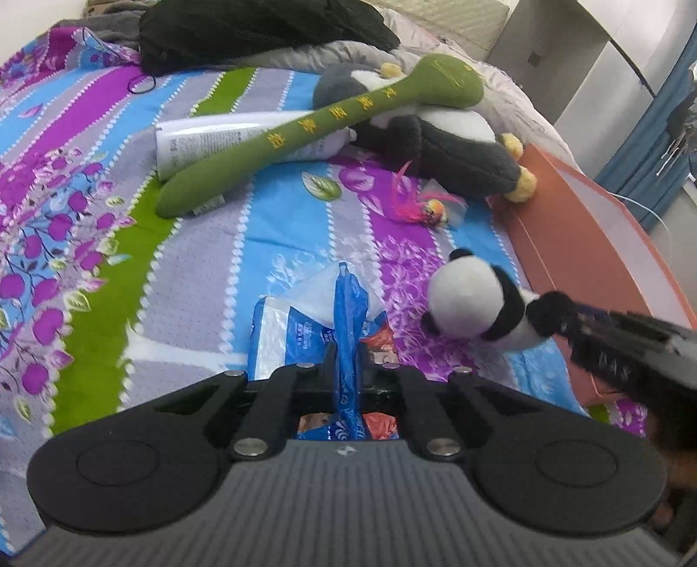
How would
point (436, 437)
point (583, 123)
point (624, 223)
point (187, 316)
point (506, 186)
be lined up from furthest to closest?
1. point (583, 123)
2. point (624, 223)
3. point (506, 186)
4. point (187, 316)
5. point (436, 437)

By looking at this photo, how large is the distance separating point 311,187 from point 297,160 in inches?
1.65

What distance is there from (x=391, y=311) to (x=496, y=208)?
0.30 meters

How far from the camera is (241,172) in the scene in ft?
0.88

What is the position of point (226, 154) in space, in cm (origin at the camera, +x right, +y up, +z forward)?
(-10.8, 10.6, 26.2)

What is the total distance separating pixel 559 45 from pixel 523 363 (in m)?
2.31

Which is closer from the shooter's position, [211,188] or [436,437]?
[436,437]

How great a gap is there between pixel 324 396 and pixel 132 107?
0.42 m

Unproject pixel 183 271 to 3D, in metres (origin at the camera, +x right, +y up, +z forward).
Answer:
(-0.116, 0.002, 0.209)

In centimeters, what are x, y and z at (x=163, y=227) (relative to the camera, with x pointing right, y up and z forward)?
(-15.3, 3.9, 23.7)

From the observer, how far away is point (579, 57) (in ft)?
4.21

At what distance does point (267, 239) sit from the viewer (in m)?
0.26

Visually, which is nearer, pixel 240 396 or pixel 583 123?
pixel 240 396

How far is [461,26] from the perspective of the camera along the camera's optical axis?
143.2 cm

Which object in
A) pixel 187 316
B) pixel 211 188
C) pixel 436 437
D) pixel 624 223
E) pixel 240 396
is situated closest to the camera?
pixel 436 437

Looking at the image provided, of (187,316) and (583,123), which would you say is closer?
(187,316)

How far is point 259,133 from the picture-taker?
288 millimetres

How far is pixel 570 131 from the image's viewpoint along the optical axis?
5.216ft

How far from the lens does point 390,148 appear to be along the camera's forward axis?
38.0 centimetres

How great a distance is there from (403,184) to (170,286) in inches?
11.51

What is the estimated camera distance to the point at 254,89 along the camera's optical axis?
42.2 cm

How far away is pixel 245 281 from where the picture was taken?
0.23 meters

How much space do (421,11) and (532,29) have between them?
2.609 feet
